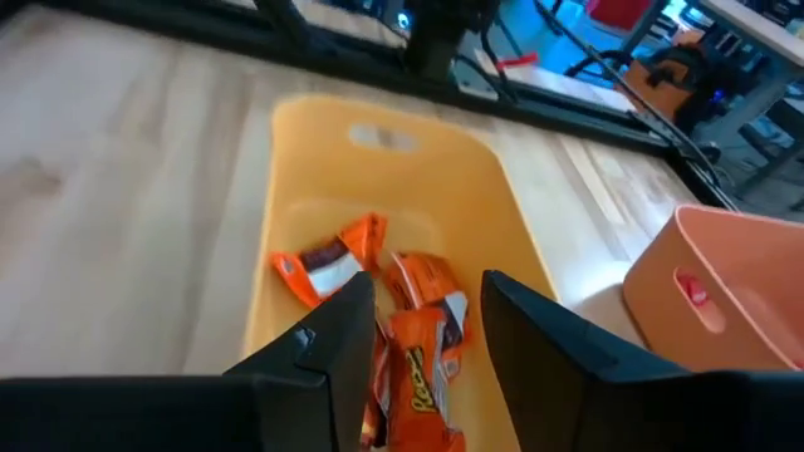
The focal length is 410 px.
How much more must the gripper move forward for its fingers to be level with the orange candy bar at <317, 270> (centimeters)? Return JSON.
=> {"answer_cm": 11.6}
